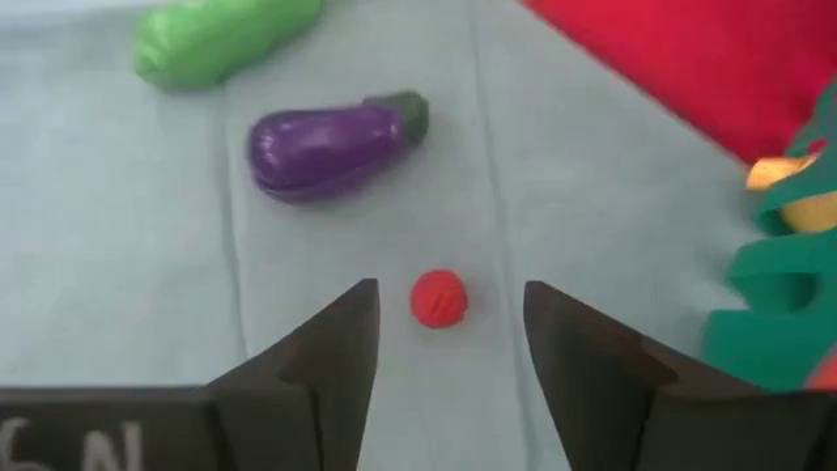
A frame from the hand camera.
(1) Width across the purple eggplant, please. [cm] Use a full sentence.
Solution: Measured across, the purple eggplant comes to 3.1 centimeters.
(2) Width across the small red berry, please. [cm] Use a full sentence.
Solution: Measured across, the small red berry comes to 2.2 centimeters.
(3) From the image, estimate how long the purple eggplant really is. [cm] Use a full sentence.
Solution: Judging from the image, the purple eggplant is about 6.9 centimeters long.
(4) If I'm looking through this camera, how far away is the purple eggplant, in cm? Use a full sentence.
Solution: Measured from the camera, the purple eggplant is 15.5 centimeters away.
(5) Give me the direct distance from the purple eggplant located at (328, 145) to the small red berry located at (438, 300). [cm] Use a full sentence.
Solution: A string stretched from the purple eggplant to the small red berry would measure 7.0 centimeters.
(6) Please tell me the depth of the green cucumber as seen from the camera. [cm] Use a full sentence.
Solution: Seen from the camera, the green cucumber lies at a depth of 16.6 centimeters.
